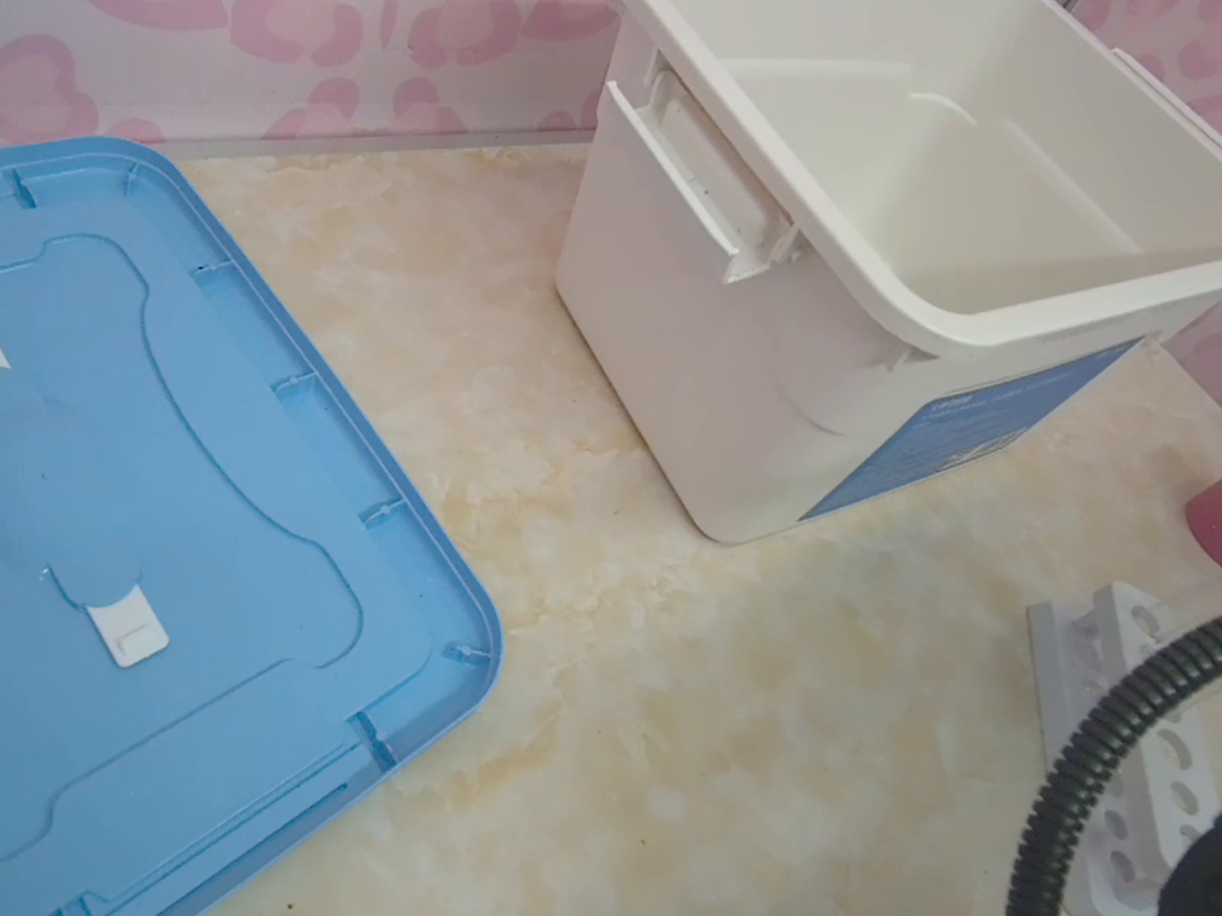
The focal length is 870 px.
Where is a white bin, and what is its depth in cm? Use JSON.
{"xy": [903, 201], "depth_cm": 60.3}
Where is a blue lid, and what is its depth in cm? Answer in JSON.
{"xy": [52, 599], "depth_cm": 31.9}
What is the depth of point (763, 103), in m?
0.489
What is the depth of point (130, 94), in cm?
47.5
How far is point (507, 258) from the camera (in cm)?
50.9
